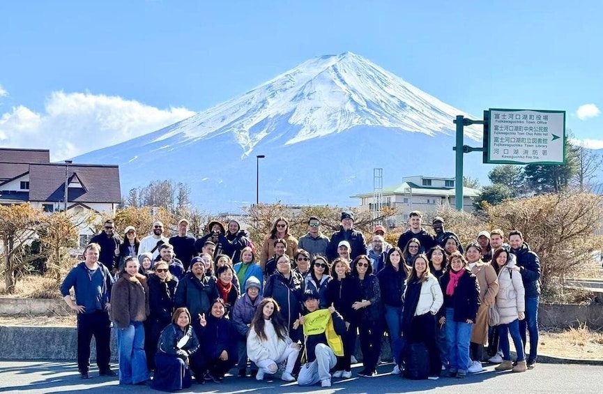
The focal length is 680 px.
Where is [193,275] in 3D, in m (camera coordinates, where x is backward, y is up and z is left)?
(-8.51, -0.97, 1.35)

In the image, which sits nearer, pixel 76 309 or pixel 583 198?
pixel 76 309

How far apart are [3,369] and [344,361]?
4373 mm

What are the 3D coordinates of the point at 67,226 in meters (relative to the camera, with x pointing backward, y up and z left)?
(-14.43, -0.63, 4.94)

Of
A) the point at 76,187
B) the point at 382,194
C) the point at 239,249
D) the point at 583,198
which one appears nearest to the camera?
the point at 239,249

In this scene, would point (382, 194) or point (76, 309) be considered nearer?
point (76, 309)

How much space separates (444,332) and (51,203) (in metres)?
42.9

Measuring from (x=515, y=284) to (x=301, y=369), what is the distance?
9.74 feet

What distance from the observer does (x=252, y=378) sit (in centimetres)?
852

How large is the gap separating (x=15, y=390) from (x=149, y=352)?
159 cm

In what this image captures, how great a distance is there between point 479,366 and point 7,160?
5085cm

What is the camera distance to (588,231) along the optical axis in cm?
1360

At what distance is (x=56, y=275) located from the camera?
1388cm

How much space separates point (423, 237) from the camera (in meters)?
10.3

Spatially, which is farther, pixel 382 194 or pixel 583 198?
pixel 382 194

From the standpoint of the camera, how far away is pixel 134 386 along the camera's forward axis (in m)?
7.93

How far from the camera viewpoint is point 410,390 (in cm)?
764

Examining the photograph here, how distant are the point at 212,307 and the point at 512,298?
3.84 m

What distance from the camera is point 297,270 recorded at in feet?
30.1

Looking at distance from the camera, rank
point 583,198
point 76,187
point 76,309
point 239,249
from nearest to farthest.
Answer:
point 76,309, point 239,249, point 583,198, point 76,187

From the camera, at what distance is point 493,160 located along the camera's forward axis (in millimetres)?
20594

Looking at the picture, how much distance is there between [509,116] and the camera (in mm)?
20828

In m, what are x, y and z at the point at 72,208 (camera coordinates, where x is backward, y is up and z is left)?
(-15.95, -0.28, 5.35)
